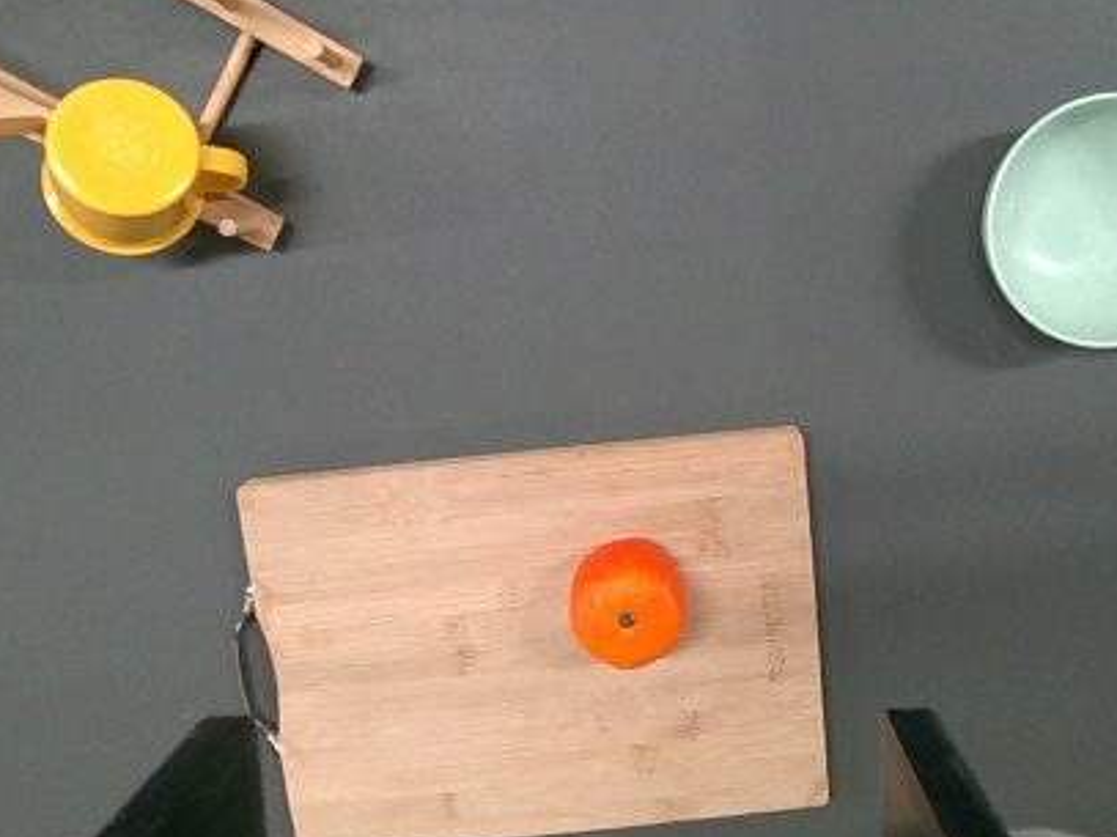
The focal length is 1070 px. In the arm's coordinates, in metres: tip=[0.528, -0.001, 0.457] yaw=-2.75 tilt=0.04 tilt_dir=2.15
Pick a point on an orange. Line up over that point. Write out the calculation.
Orange: at (629, 599)
Going straight down, the gripper lands at: (618, 382)
Error right in the picture ≈ 0.005 m
Error up in the picture ≈ -0.109 m
Picture right, in the arm's axes = (cos(yaw), sin(yaw)) = (cos(-2.75), sin(-2.75)) = (-0.924, -0.382)
Picture up, in the arm's axes = (-sin(yaw), cos(yaw)) = (0.382, -0.924)
Move = error right × picture right + error up × picture up = 0.005 × (-0.924, -0.382) + (-0.109) × (0.382, -0.924) = (-0.046, 0.099) m
Goal = tip + move = (0.528, -0.001) + (-0.046, 0.099) = (0.482, 0.098) m
Distance to move = √((-0.046)² + 0.099²) = 0.109 m
Lined up to begin with (within 0.02 m)? 0.109 ≥ 0.02, so no
